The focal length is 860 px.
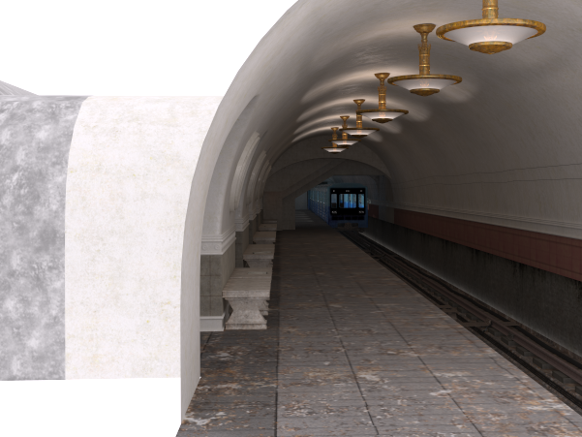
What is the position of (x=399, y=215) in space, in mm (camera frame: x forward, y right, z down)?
(34845, 4423, -118)

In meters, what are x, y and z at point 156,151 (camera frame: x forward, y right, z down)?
(8.49, -1.32, -0.66)

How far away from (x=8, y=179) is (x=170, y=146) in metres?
1.57

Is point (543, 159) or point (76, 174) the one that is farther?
point (543, 159)

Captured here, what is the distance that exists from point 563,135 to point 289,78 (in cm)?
480

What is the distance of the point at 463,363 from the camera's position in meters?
8.82

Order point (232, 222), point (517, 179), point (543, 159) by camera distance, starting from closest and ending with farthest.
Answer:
point (232, 222), point (543, 159), point (517, 179)

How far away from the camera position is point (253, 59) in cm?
703

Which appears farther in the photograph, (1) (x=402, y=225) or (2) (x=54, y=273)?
(1) (x=402, y=225)

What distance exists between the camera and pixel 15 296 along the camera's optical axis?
8334 millimetres

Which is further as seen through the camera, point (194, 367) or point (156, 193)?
point (156, 193)

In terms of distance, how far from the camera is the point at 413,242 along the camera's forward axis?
1259 inches

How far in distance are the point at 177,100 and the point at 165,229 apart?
1577 mm

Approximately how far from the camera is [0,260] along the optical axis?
8329 millimetres

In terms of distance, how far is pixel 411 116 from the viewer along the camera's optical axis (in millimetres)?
22033

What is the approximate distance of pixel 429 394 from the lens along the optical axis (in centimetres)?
753

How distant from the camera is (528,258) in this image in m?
16.6

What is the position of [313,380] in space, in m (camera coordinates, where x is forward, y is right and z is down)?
(8.18, 0.21, 1.53)

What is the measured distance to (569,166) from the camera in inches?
535

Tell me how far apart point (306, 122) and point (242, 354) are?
1560 cm

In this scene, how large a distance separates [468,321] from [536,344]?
3.05m

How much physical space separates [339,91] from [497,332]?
611 centimetres

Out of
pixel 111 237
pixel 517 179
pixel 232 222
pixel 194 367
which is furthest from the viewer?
pixel 517 179
